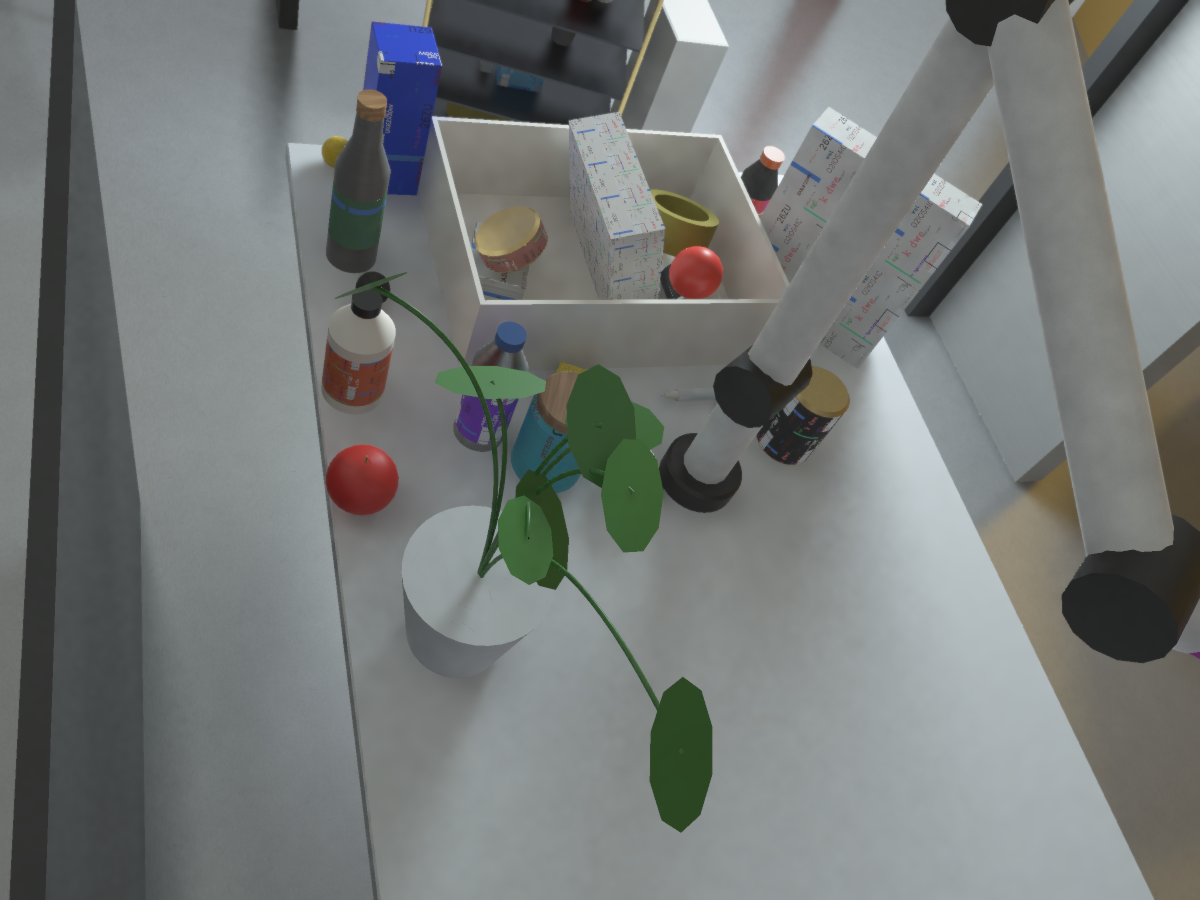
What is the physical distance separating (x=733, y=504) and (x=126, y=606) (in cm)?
88.3

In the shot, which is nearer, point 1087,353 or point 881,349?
point 1087,353

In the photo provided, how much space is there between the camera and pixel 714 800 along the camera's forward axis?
992 mm

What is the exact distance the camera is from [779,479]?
124.4 centimetres

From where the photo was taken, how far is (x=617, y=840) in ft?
3.094

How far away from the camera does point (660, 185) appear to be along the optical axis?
1442mm

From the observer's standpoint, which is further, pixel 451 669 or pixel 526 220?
pixel 526 220

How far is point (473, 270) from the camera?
3.690ft

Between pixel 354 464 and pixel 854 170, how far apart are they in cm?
67.4

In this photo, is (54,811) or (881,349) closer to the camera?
(54,811)

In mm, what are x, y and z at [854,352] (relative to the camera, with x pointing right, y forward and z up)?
(342, 1379, 131)

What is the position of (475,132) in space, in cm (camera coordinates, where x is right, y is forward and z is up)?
(-15.5, 127.8, 39.5)

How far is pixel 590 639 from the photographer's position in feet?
3.444

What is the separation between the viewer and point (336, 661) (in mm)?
1887

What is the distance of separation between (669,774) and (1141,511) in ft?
1.130

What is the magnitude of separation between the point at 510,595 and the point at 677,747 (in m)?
0.295

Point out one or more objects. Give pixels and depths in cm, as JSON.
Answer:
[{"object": "bottle", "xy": [358, 354], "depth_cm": 103.7}, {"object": "box", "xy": [614, 210], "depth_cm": 118.2}]

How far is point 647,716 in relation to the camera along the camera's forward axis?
40.17 inches
